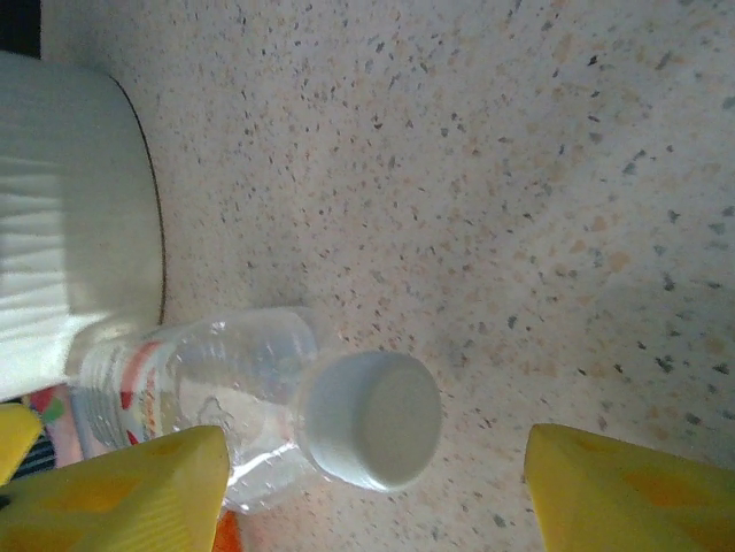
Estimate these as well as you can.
Question: The white cap — how far ahead of the fingertips along the approach axis?
Answer: 6 mm

Question: Calculate the gripper-frame translation, excluding approach, that aligns the gripper with the white cap.
Answer: left by 1 mm, up by 5 mm

Question: On which side, left or right, of the fingers is the white-ended bottle?
A. right
B. left
Answer: B

Question: Along the gripper's pointing direction, how far is the fingertip plane from the white-ended bottle?
Answer: 13 mm

